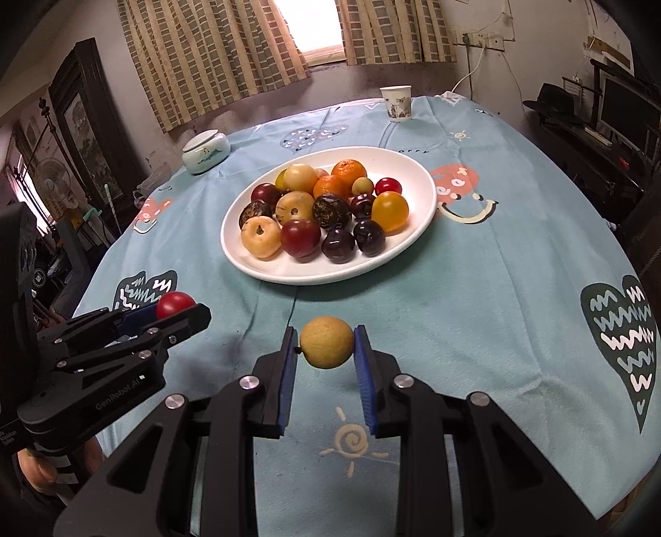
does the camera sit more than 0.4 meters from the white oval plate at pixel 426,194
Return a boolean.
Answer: false
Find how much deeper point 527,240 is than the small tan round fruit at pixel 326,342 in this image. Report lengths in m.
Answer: 0.092 meters
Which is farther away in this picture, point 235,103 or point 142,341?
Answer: point 235,103
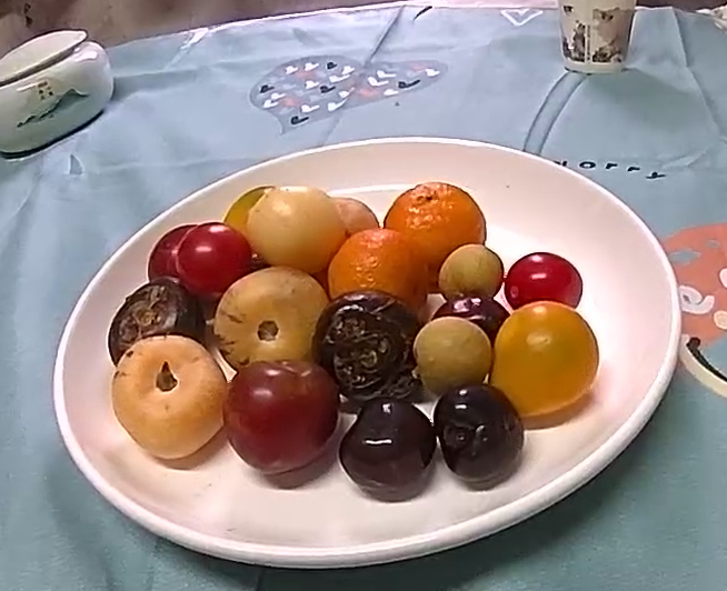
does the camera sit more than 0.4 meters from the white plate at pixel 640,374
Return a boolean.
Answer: false
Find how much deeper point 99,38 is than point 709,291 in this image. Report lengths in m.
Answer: 0.992 meters
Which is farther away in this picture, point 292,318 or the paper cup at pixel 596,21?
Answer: the paper cup at pixel 596,21
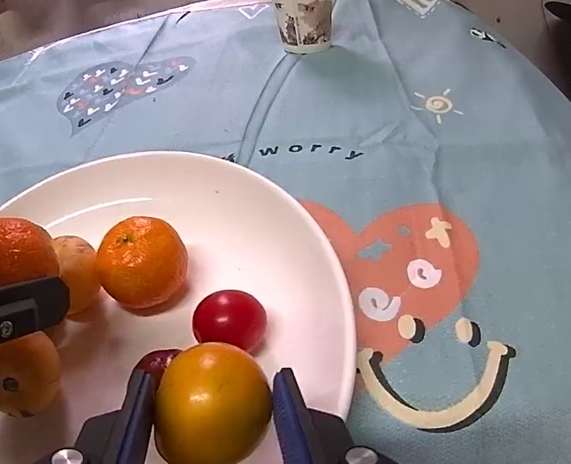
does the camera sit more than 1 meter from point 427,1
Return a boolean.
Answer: false
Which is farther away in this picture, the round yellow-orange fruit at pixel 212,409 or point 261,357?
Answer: point 261,357
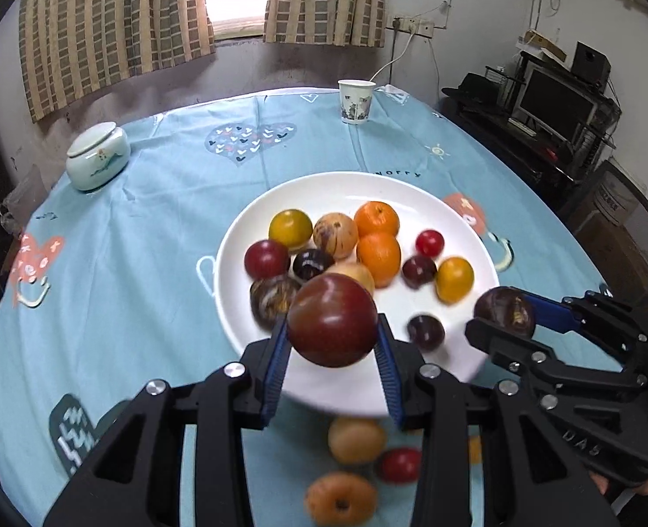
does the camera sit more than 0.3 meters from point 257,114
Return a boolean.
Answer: true
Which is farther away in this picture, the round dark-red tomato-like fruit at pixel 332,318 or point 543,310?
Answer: point 543,310
